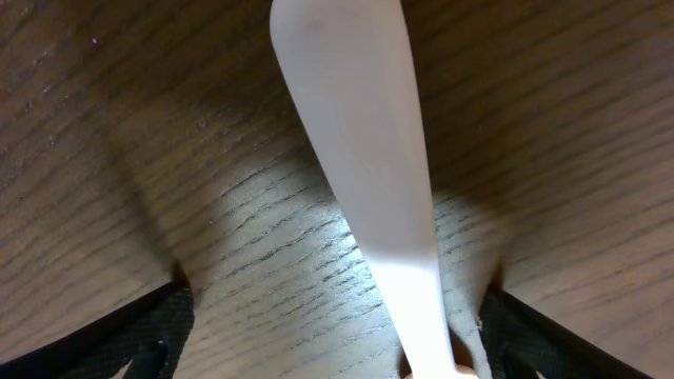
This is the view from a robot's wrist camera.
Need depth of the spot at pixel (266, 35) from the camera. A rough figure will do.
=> Roughly 6 cm.
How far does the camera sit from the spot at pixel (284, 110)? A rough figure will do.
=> Roughly 7 cm.
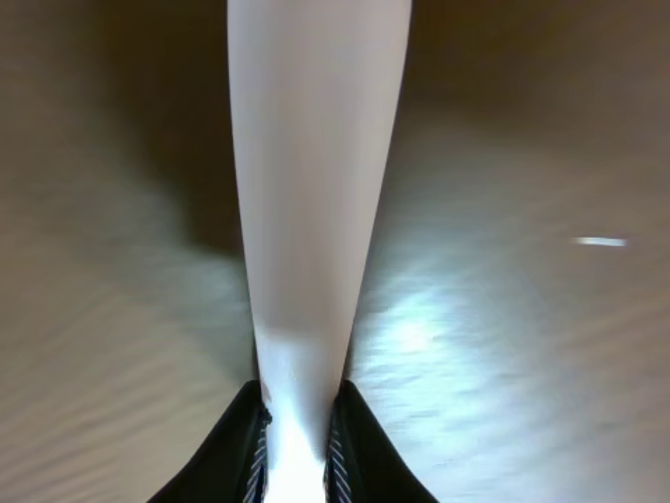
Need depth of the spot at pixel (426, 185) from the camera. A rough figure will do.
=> Roughly 7 cm.
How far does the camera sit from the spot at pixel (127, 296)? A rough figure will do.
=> Roughly 9 cm.
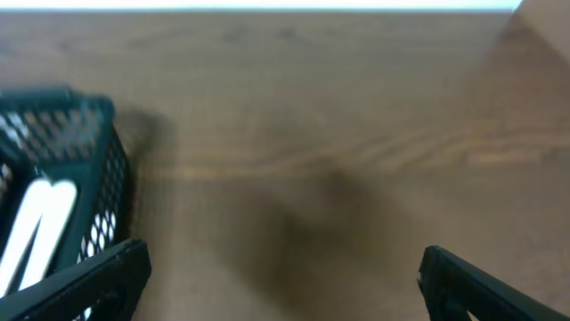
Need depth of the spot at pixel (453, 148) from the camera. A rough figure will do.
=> Roughly 35 cm.
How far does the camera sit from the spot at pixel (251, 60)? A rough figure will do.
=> Roughly 43 cm.
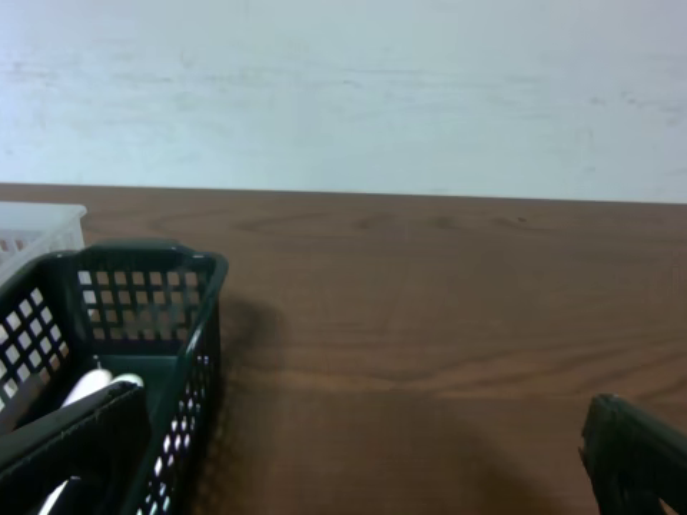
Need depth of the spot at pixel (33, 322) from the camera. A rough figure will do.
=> Roughly 31 cm.
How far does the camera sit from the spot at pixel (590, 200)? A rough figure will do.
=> Roughly 60 cm.
